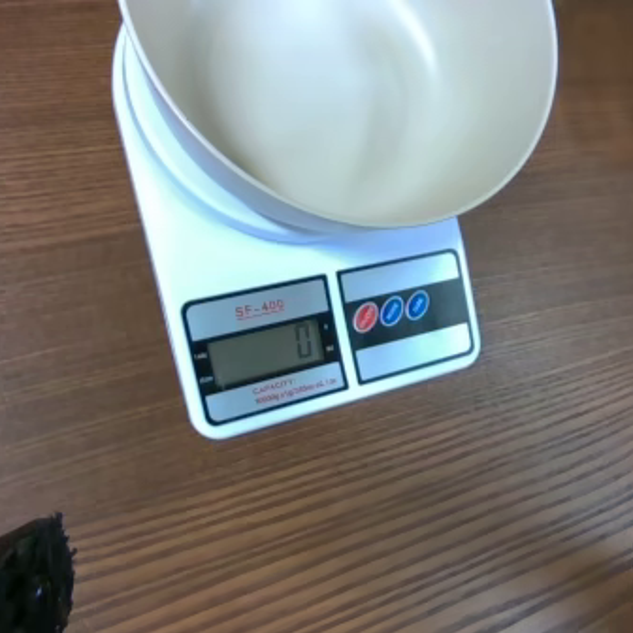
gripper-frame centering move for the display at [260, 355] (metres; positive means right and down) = -0.05, 0.05
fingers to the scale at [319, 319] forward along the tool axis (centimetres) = 19
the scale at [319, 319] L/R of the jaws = left
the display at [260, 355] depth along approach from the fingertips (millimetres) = 173
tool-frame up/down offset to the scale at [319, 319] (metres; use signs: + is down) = 0.04
